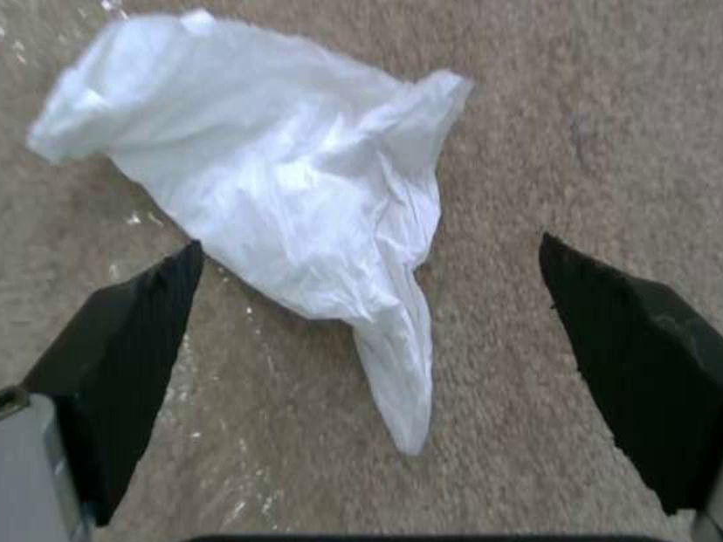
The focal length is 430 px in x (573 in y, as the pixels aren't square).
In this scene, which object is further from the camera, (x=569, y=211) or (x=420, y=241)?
(x=569, y=211)

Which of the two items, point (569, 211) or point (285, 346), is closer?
point (285, 346)

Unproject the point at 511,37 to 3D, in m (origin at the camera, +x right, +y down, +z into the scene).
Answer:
(0.058, -0.068, 0.165)

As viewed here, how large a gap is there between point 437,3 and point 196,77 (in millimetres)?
90

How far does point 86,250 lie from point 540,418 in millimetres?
162

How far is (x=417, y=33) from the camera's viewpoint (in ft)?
0.512

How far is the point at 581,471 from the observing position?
0.164 metres

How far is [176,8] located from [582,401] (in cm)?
18.0

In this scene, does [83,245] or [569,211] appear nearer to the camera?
[83,245]

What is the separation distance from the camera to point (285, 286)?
131 millimetres

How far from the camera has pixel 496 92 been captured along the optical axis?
0.163 meters

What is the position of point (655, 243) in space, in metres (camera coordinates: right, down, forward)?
(0.119, -0.009, 0.177)

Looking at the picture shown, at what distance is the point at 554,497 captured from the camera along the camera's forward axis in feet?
0.529

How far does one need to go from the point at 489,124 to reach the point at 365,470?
0.343 feet

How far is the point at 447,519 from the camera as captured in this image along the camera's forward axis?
0.151 m

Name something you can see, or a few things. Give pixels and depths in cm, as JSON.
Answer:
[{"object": "white tissue", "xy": [270, 179], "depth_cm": 12.9}]

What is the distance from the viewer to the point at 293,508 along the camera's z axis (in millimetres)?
138

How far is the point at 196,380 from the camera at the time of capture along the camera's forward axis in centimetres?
13.2
